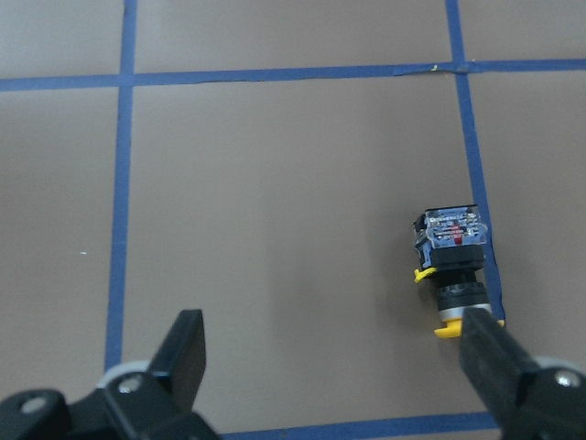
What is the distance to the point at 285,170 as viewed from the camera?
0.293m

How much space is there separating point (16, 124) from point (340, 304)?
0.251 m

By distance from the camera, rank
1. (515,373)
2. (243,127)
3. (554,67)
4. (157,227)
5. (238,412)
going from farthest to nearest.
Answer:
1. (554,67)
2. (243,127)
3. (157,227)
4. (238,412)
5. (515,373)

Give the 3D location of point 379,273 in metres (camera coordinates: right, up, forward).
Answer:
(0.052, -0.036, 0.279)

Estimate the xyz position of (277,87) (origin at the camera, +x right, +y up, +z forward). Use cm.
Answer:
(-1.6, 9.4, 30.8)

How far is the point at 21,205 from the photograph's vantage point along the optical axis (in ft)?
0.915

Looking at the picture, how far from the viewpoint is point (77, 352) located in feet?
0.847

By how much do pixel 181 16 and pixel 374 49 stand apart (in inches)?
5.71

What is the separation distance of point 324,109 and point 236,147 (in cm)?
6.8

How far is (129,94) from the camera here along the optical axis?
30.1 centimetres

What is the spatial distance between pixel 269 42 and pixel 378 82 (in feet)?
0.280

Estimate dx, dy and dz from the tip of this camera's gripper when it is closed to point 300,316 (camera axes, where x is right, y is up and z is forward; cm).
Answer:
(-1.1, -2.3, 11.0)

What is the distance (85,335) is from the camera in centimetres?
26.1

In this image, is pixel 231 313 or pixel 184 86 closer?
pixel 231 313

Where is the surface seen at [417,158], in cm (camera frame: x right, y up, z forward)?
(8.2, 4.2, 30.0)

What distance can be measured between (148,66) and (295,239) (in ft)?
0.538

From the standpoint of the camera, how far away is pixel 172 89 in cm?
30.4

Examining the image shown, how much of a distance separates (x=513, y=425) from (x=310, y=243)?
0.679 ft

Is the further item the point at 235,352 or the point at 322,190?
the point at 322,190

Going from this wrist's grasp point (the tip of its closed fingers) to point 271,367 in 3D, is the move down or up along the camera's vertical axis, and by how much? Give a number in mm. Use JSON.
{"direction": "down", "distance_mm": 52}

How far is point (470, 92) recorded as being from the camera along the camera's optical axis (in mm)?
314

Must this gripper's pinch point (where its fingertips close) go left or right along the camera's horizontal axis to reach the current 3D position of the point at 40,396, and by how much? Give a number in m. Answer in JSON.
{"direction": "left", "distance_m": 0.070}

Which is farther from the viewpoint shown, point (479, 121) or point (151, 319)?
point (479, 121)

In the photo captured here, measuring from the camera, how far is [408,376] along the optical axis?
26.4 centimetres

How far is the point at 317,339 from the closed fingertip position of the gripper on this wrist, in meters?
0.113

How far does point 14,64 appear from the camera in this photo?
0.303 meters

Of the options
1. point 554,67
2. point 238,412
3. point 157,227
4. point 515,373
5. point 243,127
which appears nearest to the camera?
point 515,373
